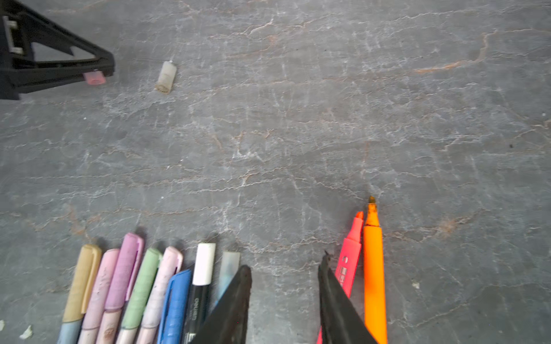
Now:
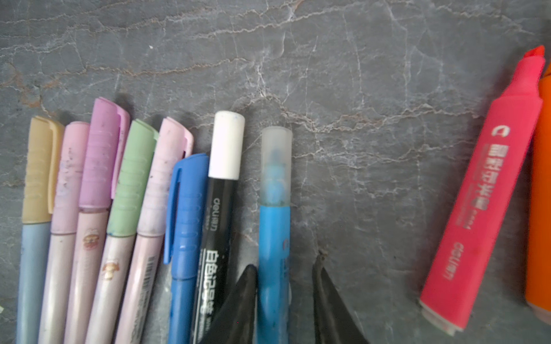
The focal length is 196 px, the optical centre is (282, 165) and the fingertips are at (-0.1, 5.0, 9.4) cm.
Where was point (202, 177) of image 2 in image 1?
[187, 285]
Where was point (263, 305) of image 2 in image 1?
out of view
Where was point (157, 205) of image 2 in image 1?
[157, 305]
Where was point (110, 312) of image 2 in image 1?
out of view
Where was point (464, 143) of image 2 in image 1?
[332, 260]
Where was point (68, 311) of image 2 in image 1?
out of view
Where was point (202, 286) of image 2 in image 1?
out of view
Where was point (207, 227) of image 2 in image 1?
[190, 318]
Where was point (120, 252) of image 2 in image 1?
[127, 340]
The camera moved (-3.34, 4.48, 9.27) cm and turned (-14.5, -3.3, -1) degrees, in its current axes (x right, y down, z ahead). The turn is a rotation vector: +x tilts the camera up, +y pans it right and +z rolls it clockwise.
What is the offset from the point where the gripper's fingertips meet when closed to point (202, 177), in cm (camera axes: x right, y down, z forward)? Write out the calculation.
Match in image 1: (187, 285)
Lens distortion: small, but non-square pixels can throw off triangulation
Depth ≈ 9.9 cm
Right of the camera = (x − centre x) × depth / focal length = (202 − 282) × 9.9 / 196 = -4.0 cm
Down from the camera = (y − centre y) × depth / focal length = (177 − 165) × 9.9 / 196 = 0.6 cm
From the fingertips = (right, down, depth) − fingertips = (-4.0, 0.6, 9.9) − (-0.1, 5.0, 9.4) = (-3.9, -4.4, 0.5) cm
Between the fingers? no
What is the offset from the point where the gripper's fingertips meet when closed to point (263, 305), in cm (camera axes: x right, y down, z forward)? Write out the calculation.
Match in image 1: out of view, so can't triangulate
Depth ≈ 8.4 cm
Right of the camera ≈ -0.8 cm
Down from the camera ≈ 5.7 cm
From the fingertips = (right, down, depth) − fingertips = (-0.8, 5.7, 8.4) − (-0.1, 5.0, 9.4) = (-0.7, 0.7, -1.0) cm
Between the fingers? yes
